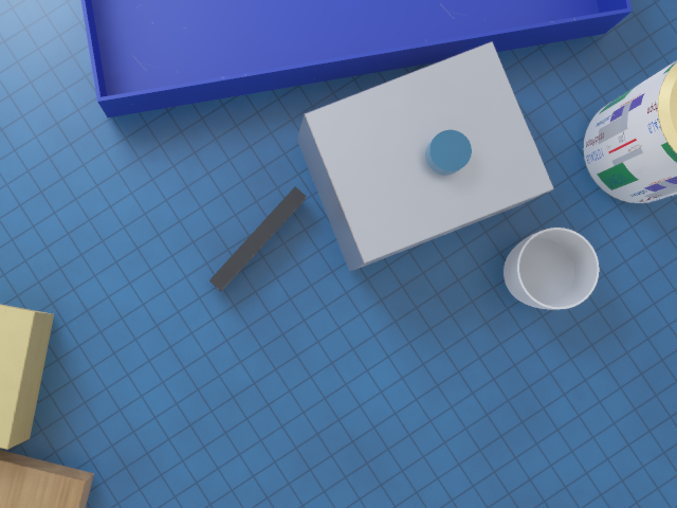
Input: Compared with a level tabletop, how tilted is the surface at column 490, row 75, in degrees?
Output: 0 deg
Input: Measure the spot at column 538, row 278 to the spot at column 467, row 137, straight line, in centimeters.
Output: 11 cm
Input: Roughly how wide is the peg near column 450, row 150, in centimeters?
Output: 2 cm
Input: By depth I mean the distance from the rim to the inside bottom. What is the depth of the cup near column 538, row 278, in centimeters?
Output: 3 cm
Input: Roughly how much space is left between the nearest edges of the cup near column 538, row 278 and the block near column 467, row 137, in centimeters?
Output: 2 cm
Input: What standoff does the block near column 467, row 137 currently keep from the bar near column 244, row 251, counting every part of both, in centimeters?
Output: 1 cm
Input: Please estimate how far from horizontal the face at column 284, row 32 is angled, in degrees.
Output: 0 deg
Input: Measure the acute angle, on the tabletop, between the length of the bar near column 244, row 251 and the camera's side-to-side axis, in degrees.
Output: 48 deg
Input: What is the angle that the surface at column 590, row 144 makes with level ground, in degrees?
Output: 90 deg
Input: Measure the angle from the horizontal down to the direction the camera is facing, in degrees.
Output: 83 deg
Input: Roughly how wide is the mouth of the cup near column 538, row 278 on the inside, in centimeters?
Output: 4 cm
